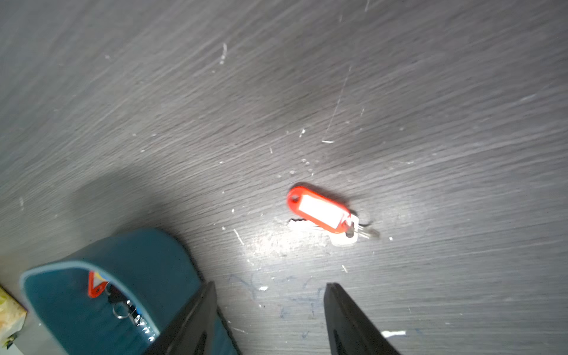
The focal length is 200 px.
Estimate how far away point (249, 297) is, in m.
0.207
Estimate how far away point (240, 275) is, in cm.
20.2
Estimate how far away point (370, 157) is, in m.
0.132
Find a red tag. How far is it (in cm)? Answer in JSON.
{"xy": [316, 209], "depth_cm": 14.9}
